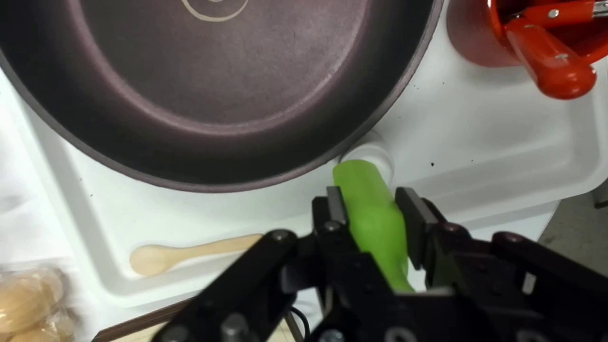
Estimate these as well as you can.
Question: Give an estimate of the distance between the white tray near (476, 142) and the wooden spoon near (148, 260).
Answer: 12.3 in.

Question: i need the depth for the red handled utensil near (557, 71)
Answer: 5.0 in.

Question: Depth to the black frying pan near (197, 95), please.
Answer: 11.5 in.

